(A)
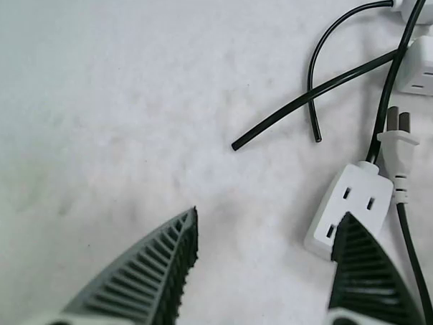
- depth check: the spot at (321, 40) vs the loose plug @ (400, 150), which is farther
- the spot at (321, 40)
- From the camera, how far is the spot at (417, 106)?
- about 17 cm
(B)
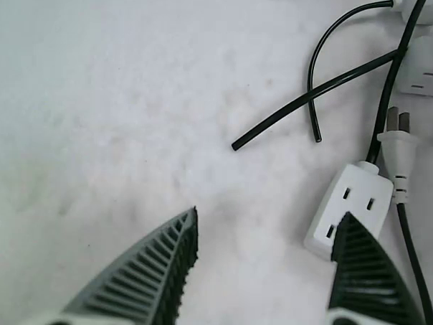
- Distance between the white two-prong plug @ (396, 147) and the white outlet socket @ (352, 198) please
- about 4 cm
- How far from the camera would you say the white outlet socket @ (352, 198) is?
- about 15 cm
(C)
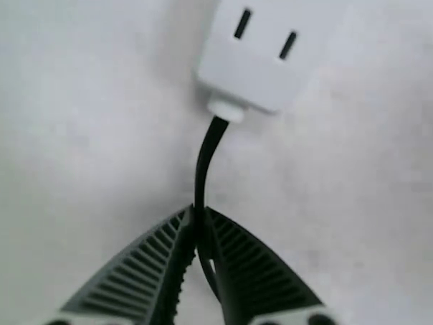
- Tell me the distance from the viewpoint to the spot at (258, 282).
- about 9 cm
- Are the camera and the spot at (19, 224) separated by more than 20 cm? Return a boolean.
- false
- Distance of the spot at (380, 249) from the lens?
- about 15 cm
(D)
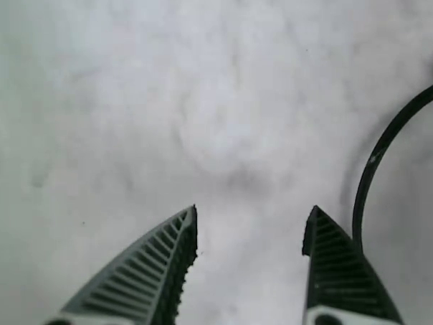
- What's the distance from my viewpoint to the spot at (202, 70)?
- about 12 cm
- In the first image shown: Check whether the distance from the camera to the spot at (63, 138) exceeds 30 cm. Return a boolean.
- false
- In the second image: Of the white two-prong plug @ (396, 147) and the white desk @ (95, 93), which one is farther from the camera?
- the white desk
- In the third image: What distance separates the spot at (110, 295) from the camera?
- about 8 cm
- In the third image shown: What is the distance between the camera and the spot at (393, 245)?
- about 15 cm
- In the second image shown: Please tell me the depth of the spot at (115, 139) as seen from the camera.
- about 18 cm
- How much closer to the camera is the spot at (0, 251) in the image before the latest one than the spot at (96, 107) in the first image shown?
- 4 cm
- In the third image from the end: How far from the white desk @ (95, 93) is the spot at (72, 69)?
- about 2 cm
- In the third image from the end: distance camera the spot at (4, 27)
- about 21 cm
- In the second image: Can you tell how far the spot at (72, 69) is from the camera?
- about 19 cm
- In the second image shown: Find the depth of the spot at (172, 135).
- about 18 cm
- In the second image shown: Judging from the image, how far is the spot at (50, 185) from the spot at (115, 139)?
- about 4 cm
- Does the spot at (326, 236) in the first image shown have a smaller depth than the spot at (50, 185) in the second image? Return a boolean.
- true
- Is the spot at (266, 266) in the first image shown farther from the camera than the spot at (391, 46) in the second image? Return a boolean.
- false
